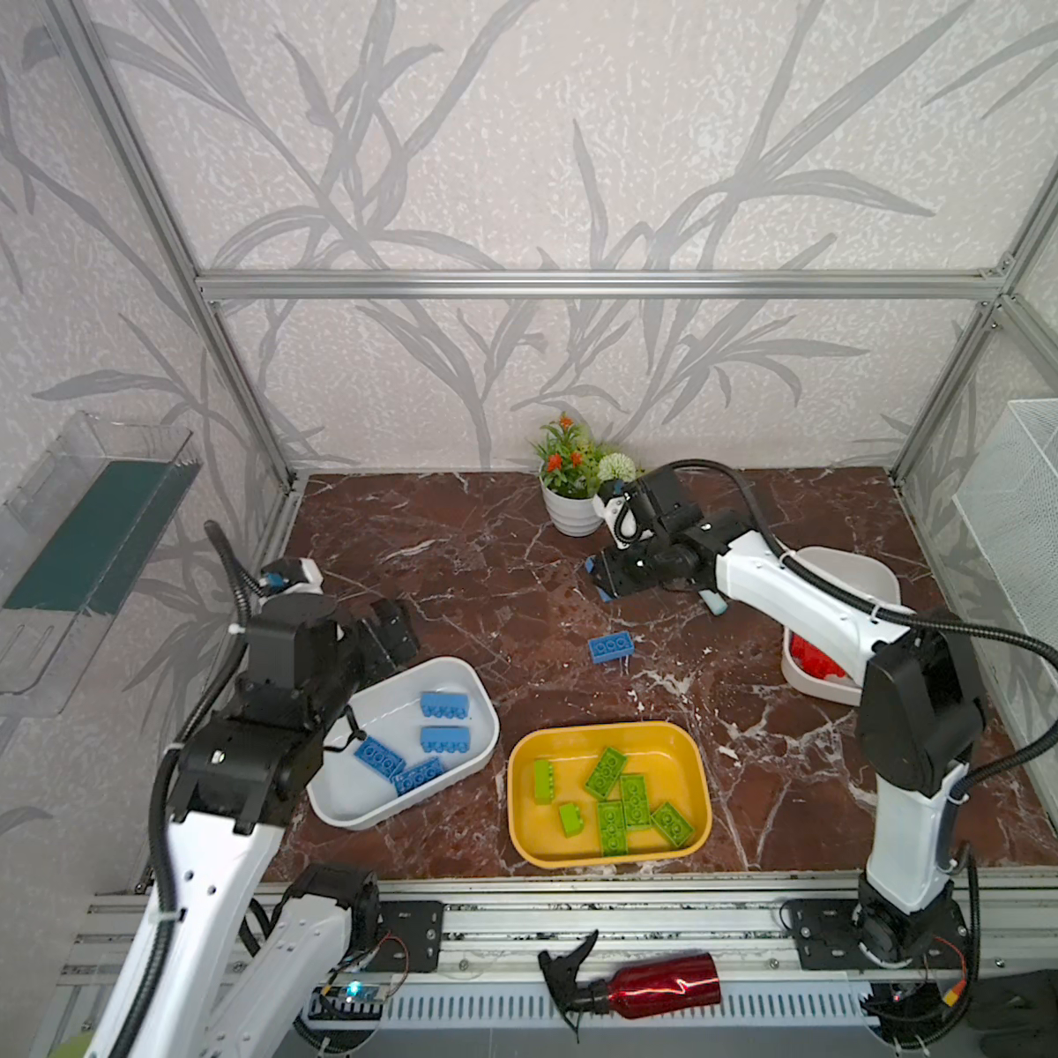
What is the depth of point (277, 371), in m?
1.094
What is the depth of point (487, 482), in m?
1.218
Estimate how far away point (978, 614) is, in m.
1.051
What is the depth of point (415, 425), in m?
1.190
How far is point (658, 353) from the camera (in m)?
1.084
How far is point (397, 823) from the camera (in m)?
0.832
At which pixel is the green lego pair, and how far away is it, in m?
(632, 810), 0.821 m
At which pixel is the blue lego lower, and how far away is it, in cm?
(436, 736), 91.6 cm
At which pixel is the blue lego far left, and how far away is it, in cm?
(404, 776), 85.7 cm
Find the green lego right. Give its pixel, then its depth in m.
(603, 778), 0.845 m
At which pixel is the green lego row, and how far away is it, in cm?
(571, 822), 80.6 cm
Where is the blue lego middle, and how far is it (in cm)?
(435, 704), 90.7 cm
